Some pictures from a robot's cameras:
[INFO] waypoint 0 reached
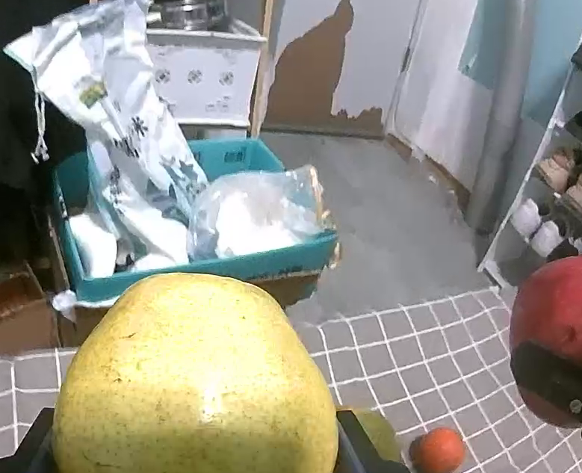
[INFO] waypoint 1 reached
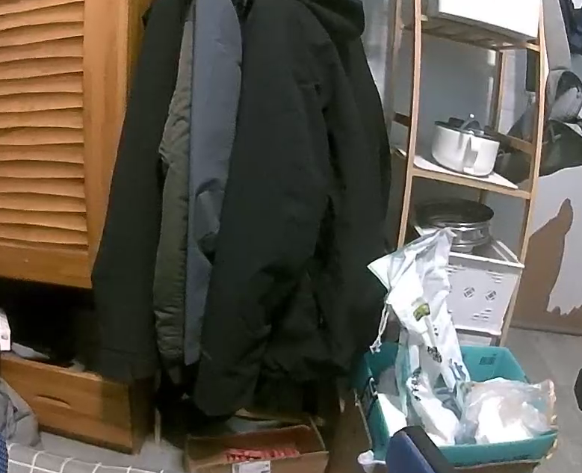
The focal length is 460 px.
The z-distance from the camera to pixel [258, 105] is 63.6 cm.
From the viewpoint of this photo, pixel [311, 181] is 66.6 cm away.
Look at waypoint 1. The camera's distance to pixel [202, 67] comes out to 63.9 cm.
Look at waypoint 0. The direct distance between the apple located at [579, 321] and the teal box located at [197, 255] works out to 48.1 cm.
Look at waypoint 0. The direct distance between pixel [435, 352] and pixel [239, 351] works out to 44.4 cm.
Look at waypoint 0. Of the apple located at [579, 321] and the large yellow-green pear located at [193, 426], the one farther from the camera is the apple.
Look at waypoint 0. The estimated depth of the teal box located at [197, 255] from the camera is 56.9 cm.
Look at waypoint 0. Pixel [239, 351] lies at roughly 8.8 cm from the camera.
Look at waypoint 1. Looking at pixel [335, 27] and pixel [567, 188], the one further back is pixel [567, 188].
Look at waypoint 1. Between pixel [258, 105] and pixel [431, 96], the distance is 65.4 cm.
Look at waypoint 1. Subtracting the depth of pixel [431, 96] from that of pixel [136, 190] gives -44.8 cm.
